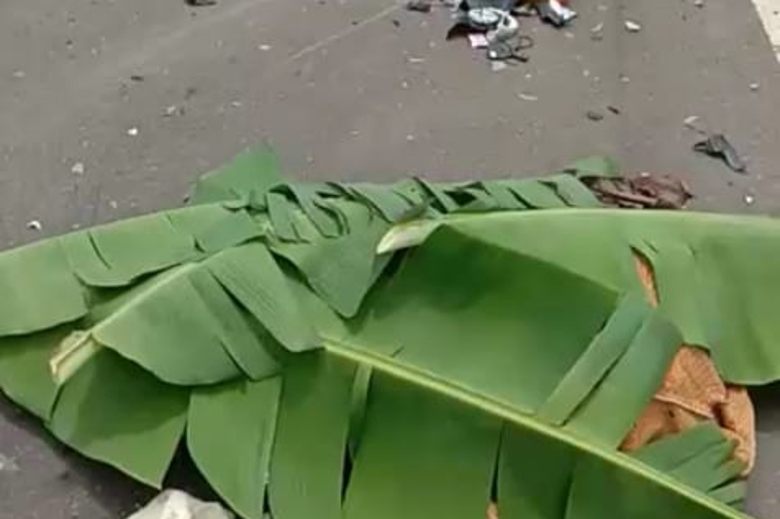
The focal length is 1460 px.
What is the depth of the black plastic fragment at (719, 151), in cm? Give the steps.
Edge pixels: (695, 142), (746, 168)
True size ~ 19.4 cm
Size in the image = sqrt((746 - 695)**2 + (168 - 142)**2) = 57 px
Depth = focal length * true size / size in the image = 1460 * 19.4 / 57 = 496.9 cm
